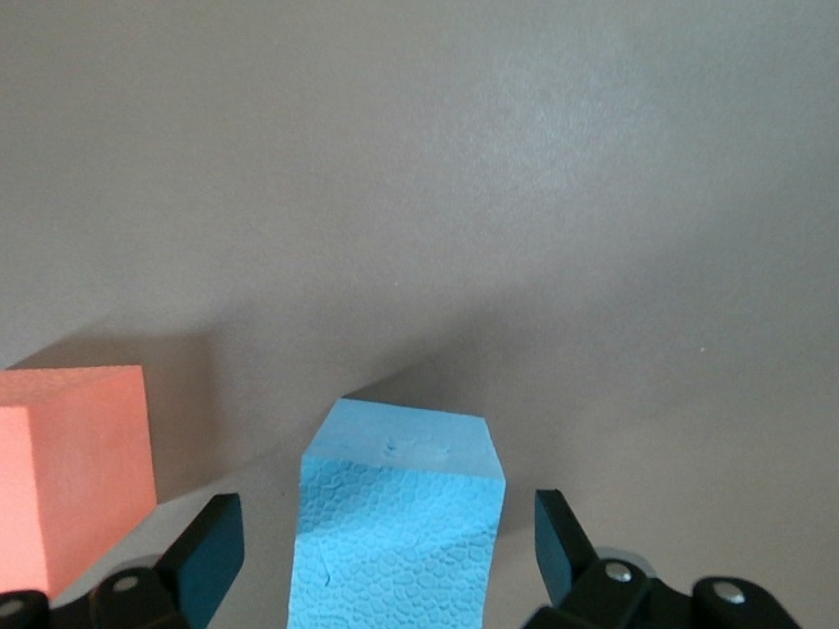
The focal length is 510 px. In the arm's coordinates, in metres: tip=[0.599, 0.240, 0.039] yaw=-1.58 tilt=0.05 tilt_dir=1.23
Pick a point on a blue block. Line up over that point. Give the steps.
Blue block: at (396, 526)
Spot straight below the gripper: (389, 501)
Offset right in the picture ≈ 0.005 m
Offset up in the picture ≈ 0.003 m
Picture right, in the arm's axes = (cos(yaw), sin(yaw)) = (cos(-1.58), sin(-1.58)) = (-0.009, -1.000)
Picture up, in the arm's axes = (-sin(yaw), cos(yaw)) = (1.000, -0.009)
Move = offset right * picture right + offset up * picture up = 0.005 * (-0.009, -1.000) + 0.003 * (1.000, -0.009) = (0.003, -0.005) m
New position = tip + move = (0.599, 0.240) + (0.003, -0.005) = (0.602, 0.235) m
Distance to move = sqrt(0.003^2 + (-0.005)^2) = 0.006 m
Lined up already (within 0.02 m)? 0.006 < 0.02, so yes
